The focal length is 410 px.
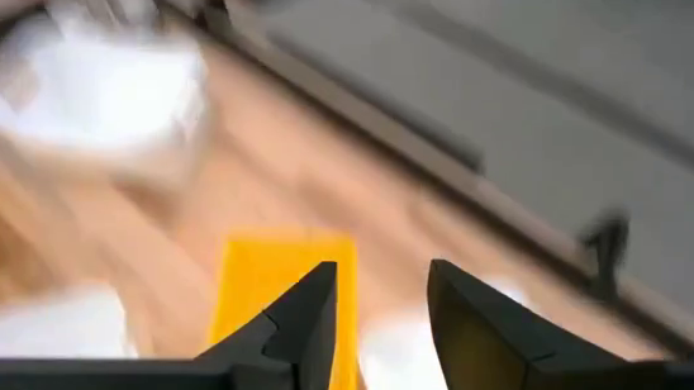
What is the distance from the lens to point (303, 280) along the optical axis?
0.296 ft

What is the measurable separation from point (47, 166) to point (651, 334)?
0.643 m

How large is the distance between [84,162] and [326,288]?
1.546 ft

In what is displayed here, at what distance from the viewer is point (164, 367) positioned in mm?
34

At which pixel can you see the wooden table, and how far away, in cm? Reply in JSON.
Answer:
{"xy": [315, 182], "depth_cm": 45.1}

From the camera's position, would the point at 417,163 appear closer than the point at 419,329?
No

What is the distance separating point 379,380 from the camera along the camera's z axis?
0.342 m

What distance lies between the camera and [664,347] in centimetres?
37.0

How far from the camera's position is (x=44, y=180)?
438 mm

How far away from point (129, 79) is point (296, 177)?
0.764 ft

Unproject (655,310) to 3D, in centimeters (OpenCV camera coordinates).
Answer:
(29.4, 11.0, 38.5)

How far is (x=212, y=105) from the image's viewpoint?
504 mm

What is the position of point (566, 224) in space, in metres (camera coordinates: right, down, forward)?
(0.230, 0.031, 0.427)

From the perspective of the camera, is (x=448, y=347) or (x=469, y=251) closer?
(x=448, y=347)

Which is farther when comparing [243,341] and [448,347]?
[448,347]

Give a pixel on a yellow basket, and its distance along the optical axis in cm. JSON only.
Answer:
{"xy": [261, 276], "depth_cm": 37.5}

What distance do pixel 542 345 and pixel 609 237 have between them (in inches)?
15.85

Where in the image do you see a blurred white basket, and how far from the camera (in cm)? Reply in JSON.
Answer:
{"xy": [100, 94], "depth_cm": 48.5}

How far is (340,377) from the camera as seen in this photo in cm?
31.4

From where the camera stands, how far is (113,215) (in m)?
0.419
